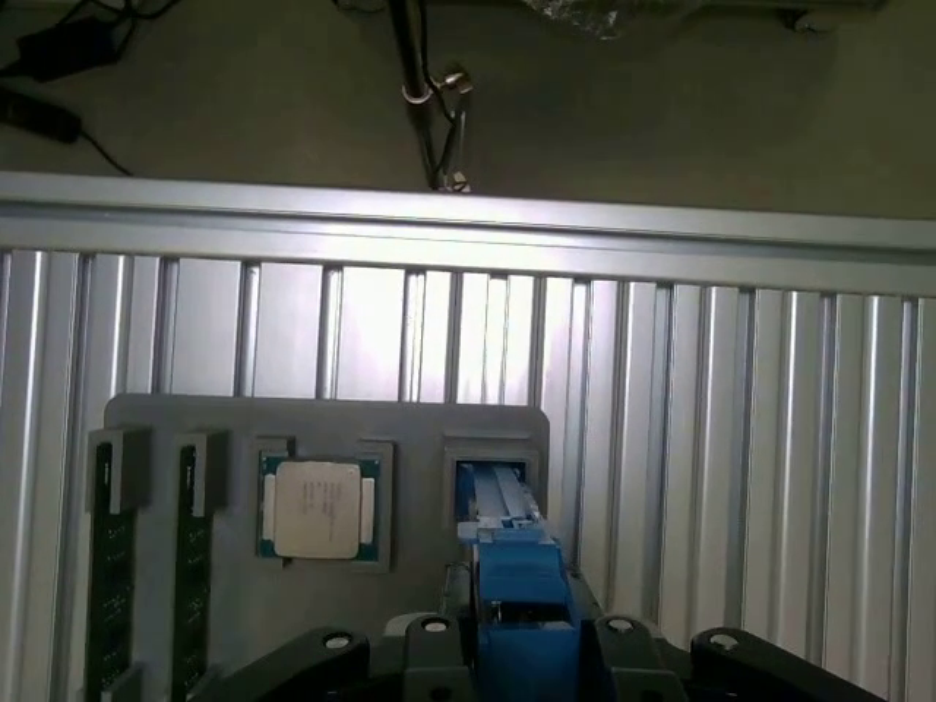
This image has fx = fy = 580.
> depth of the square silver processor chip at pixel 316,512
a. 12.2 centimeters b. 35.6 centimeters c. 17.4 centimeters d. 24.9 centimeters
d
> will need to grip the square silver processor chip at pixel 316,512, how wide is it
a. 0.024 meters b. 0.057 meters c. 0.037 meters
c
